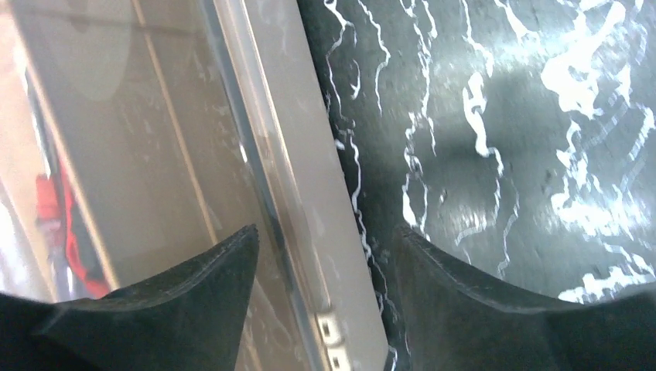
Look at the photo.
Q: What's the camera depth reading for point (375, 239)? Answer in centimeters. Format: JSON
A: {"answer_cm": 27.8}
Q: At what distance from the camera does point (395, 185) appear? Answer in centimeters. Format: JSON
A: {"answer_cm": 25.8}
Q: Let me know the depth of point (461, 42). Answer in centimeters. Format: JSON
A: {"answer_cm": 21.5}
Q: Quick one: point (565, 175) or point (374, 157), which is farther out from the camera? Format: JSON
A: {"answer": "point (374, 157)"}
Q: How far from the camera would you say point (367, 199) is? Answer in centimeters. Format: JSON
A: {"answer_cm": 27.2}
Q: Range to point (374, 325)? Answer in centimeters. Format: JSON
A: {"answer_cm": 26.4}
